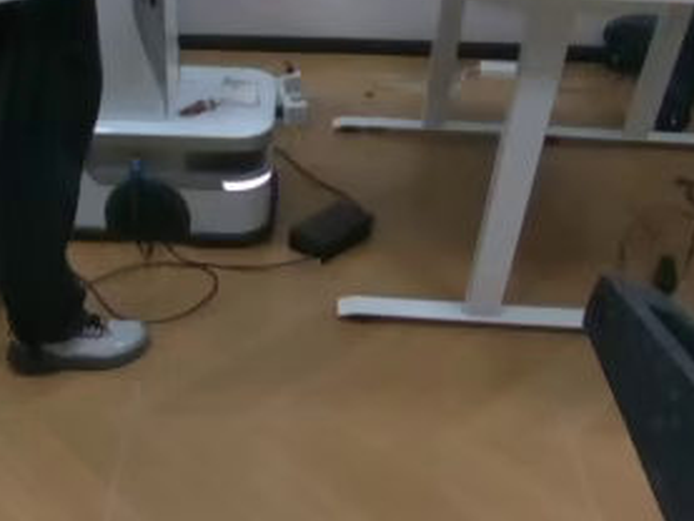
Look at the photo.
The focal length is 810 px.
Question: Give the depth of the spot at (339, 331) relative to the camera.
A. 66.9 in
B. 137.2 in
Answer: A. 66.9 in

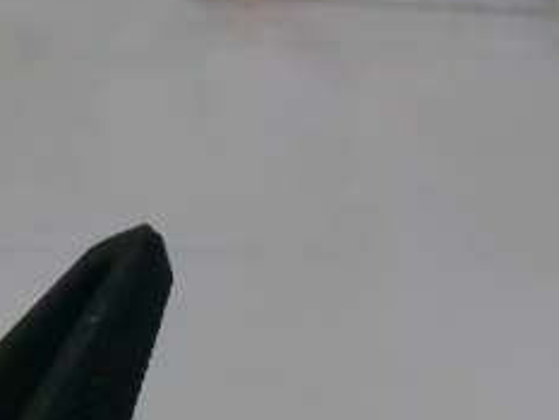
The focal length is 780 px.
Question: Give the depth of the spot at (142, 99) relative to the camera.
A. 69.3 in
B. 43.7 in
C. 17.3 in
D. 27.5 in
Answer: C. 17.3 in

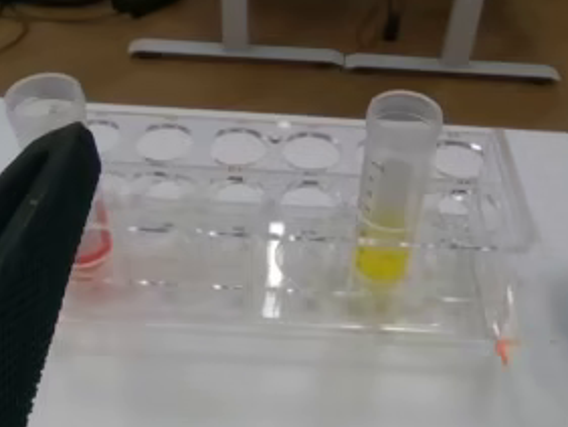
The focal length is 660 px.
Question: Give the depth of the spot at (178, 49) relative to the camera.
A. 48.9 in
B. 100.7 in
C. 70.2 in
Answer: C. 70.2 in

